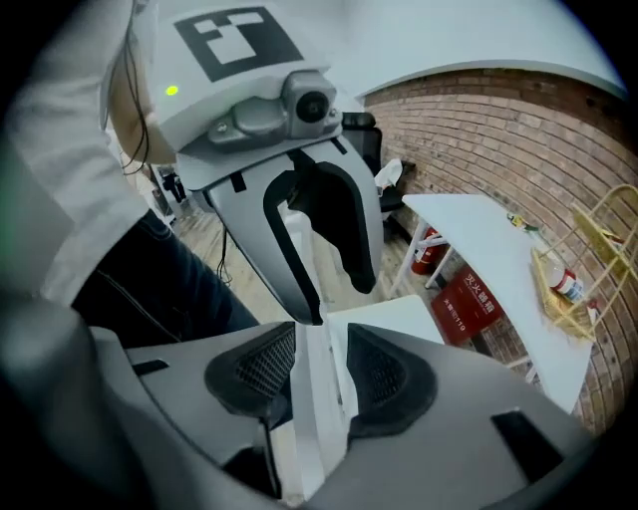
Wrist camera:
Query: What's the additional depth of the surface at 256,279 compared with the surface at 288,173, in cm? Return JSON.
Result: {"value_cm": 110.9}
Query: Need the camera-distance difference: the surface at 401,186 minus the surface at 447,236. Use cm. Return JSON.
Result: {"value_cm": 98.1}
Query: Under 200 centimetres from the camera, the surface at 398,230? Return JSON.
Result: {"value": true}
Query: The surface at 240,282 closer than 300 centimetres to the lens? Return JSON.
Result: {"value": true}
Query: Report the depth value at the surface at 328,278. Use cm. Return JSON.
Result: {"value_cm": 117.7}
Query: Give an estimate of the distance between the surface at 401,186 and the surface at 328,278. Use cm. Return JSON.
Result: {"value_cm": 114.4}
